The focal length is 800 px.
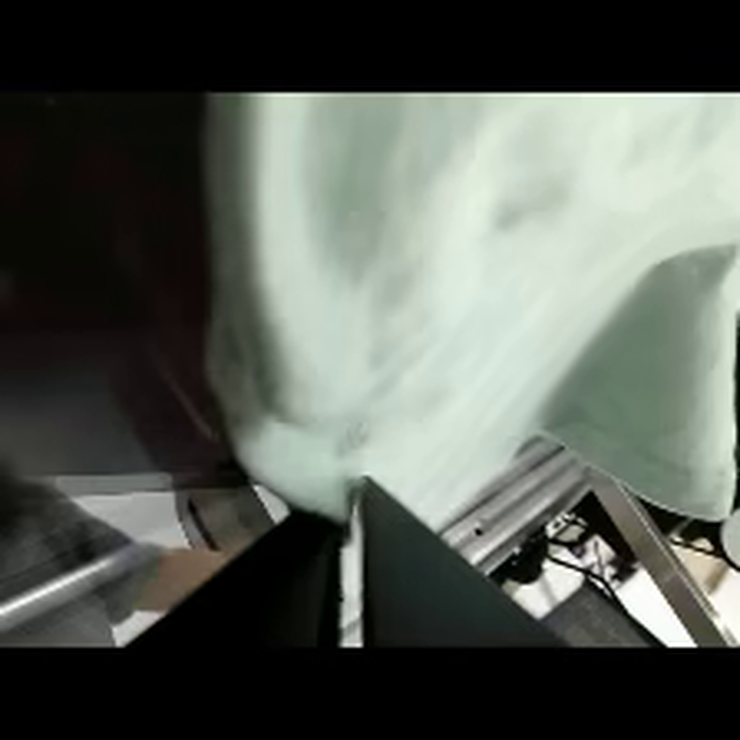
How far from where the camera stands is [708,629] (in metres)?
0.46

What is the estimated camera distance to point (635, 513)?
0.51m

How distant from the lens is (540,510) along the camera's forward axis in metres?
0.47
